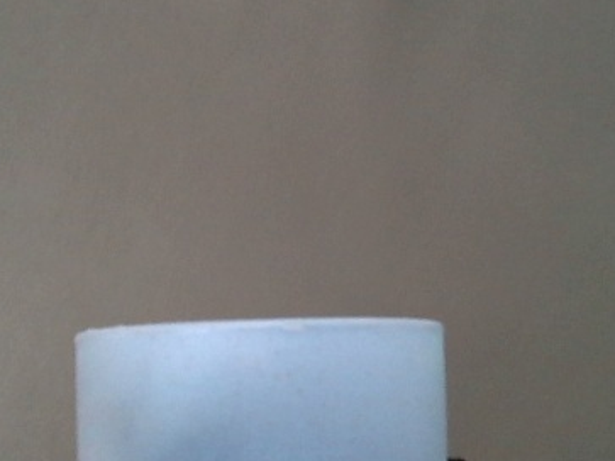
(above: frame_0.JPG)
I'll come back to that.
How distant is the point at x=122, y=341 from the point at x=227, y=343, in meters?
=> 0.021 meters
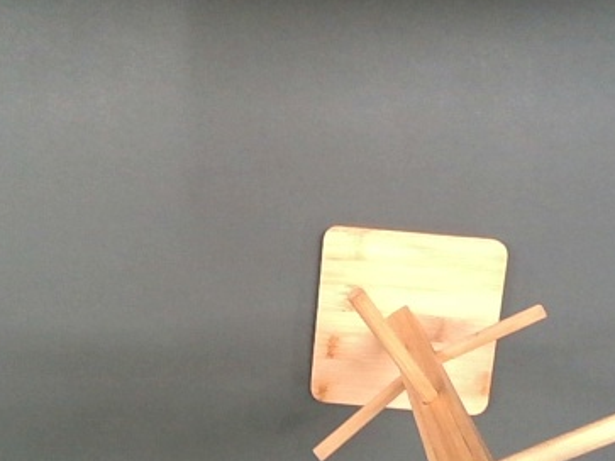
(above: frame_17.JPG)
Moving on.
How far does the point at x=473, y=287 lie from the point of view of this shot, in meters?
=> 0.585 meters
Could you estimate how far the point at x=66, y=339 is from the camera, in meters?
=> 0.604 meters
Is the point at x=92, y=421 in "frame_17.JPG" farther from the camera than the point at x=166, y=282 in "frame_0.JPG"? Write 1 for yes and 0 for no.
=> 1
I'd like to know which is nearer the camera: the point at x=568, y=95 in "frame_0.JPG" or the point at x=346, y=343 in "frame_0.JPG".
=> The point at x=346, y=343 in "frame_0.JPG"
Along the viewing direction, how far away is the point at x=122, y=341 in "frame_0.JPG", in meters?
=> 0.115 meters
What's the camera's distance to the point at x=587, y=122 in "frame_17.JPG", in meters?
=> 0.579 meters
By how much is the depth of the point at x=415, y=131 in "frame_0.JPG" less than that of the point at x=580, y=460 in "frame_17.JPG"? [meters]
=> 0.112 meters
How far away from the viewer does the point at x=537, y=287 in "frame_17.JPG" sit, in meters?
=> 0.593 meters
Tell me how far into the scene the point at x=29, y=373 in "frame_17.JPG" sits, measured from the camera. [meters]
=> 0.607 meters
